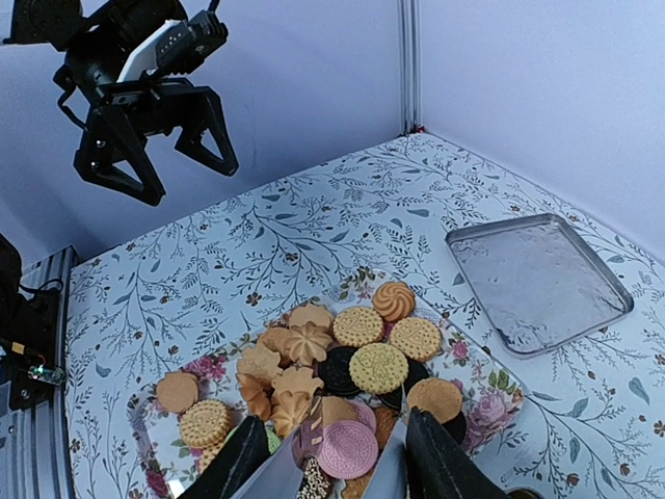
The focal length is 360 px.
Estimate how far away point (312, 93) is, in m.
0.604
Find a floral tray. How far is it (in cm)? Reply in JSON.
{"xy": [493, 392], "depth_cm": 26.2}
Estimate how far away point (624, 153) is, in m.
0.365
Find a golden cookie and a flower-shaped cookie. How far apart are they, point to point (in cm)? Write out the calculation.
Golden cookie: at (377, 368), depth ≈ 27.2 cm
Flower-shaped cookie: at (310, 340), depth ≈ 29.6 cm
Offset across the image ≈ 5.8 cm
Depth offset = 29.6 − 27.2 = 2.4 cm
Straight-line distance = √(offset across the image² + depth offset²) = √(5.8² + 2.4²) = 6.3 cm
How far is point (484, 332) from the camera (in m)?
0.315
